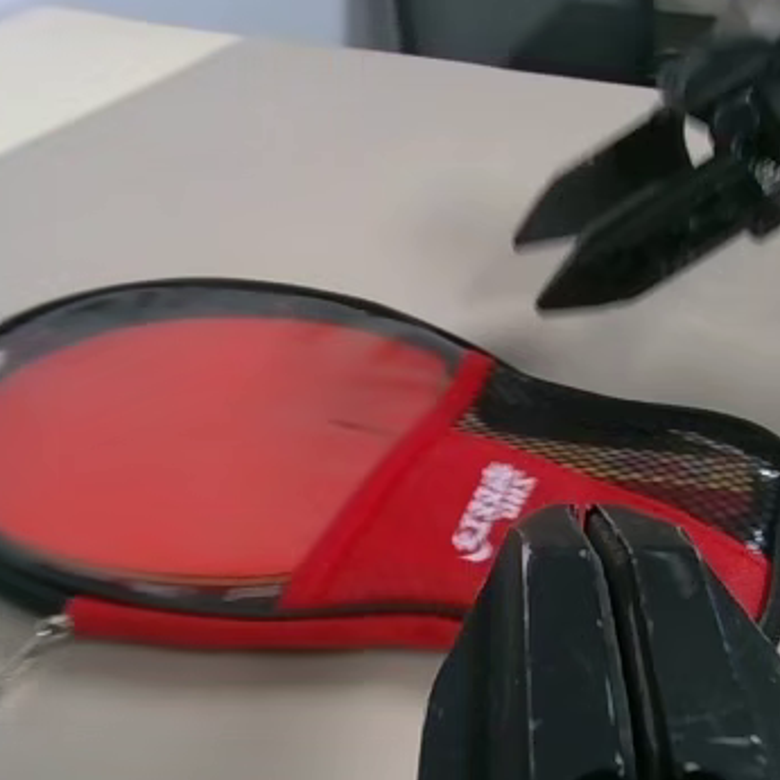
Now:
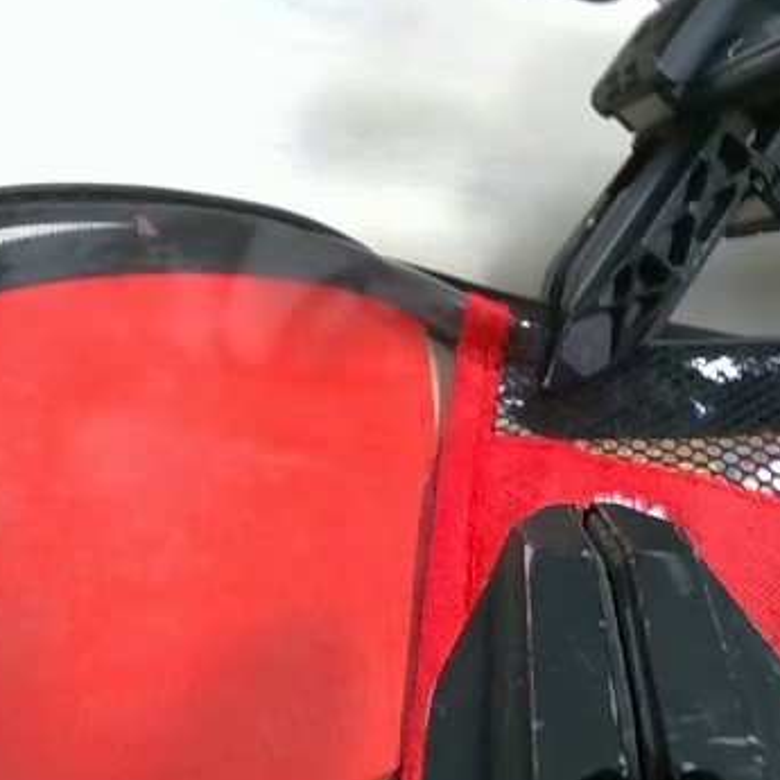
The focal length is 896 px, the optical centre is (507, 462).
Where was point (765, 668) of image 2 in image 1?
on the gripper
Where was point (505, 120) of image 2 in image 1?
out of view
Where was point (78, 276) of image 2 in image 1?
hidden
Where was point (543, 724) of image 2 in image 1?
on the gripper
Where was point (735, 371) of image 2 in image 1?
moved
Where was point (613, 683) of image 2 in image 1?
on the gripper
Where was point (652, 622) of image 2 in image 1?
on the gripper
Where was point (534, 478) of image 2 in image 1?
out of view
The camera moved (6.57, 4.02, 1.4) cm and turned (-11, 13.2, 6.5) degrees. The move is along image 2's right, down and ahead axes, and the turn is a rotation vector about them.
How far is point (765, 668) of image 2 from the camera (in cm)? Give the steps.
Match in image 1: it moves with the camera, so can't triangulate
Depth by eye ≈ 6.8 cm
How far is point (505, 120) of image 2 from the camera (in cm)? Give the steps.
Match in image 1: out of view, so can't triangulate
Depth by eye ≈ 32.4 cm
